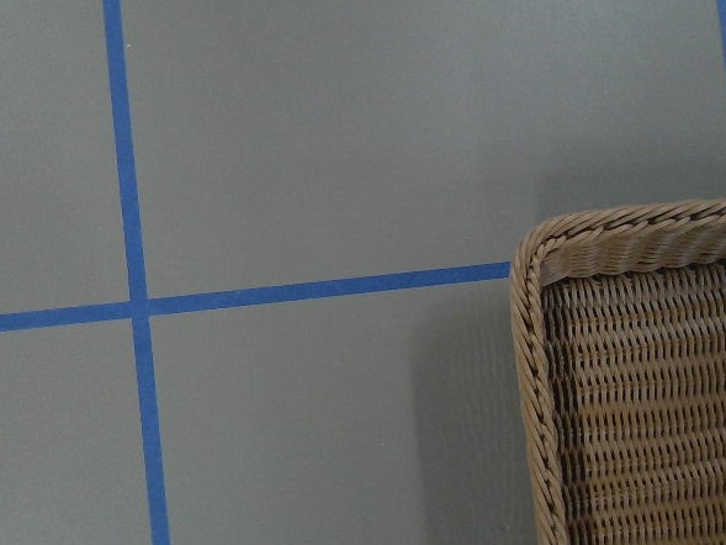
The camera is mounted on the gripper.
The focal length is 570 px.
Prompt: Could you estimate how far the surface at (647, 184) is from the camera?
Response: The surface at (647, 184) sits about 385 millimeters away.

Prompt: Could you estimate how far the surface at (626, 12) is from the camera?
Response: The surface at (626, 12) sits about 390 millimeters away.

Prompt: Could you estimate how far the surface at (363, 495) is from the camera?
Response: The surface at (363, 495) sits about 354 millimeters away.

